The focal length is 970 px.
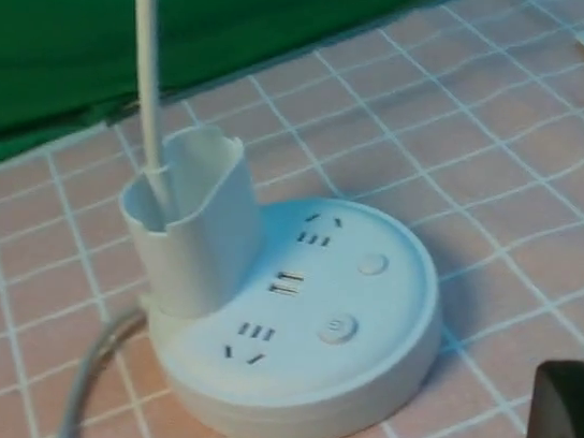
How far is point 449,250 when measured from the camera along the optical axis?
0.477 meters

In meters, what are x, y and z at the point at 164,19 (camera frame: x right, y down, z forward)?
(-0.078, -0.122, 0.588)

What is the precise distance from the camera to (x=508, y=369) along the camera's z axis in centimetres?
42.1

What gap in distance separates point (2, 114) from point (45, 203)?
0.080 meters

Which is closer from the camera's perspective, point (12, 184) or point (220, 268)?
point (220, 268)

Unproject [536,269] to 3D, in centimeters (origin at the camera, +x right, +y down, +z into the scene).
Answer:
(11.3, 2.4, 45.9)

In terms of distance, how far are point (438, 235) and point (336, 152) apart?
0.297 ft

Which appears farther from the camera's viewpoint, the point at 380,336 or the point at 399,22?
the point at 399,22

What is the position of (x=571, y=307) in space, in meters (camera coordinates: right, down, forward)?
(0.124, 0.039, 0.440)

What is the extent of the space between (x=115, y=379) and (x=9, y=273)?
10.8 cm

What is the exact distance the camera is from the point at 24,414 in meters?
0.442

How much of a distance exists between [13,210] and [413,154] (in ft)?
0.762

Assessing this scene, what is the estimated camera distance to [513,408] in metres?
0.406

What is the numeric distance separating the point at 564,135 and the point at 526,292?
11.6cm

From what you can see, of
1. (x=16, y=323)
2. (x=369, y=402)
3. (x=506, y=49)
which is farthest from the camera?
(x=506, y=49)

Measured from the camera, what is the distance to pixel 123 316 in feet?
1.534

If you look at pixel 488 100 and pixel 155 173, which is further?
pixel 488 100

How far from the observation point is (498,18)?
0.622 meters

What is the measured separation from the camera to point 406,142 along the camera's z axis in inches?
21.43

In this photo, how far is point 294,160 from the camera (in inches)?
21.61

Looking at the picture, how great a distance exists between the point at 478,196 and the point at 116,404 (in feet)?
0.685

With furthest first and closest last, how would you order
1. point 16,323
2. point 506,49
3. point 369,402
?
1. point 506,49
2. point 16,323
3. point 369,402

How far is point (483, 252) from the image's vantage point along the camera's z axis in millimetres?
472
